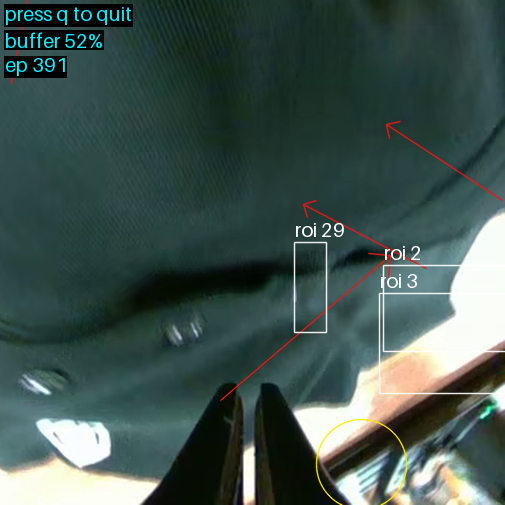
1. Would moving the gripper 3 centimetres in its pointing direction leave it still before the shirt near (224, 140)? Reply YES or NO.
YES
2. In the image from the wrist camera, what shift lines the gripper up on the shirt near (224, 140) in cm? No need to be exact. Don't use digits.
one centimetre to the left / four centimetres up
